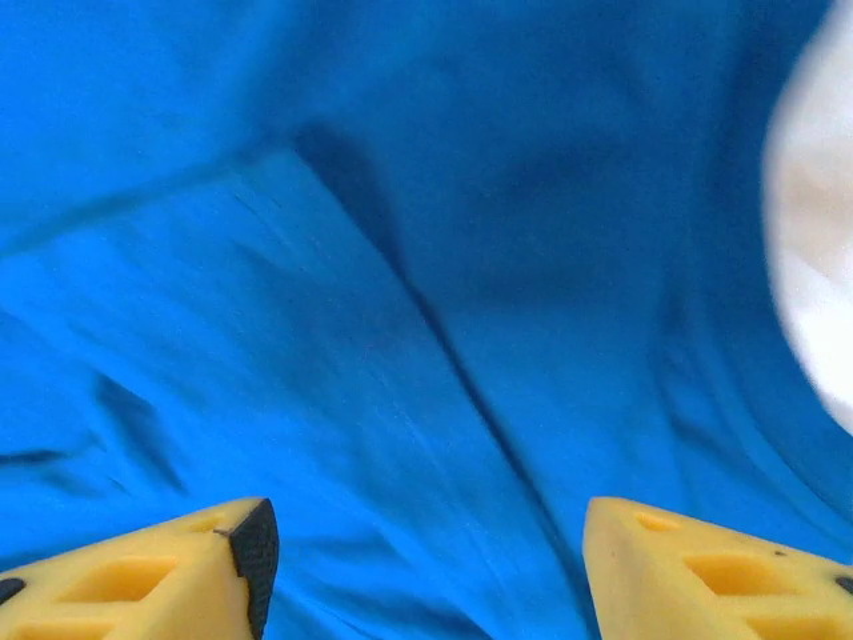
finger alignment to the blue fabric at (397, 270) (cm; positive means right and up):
[-0.8, 2.2]
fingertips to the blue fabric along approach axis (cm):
7.1
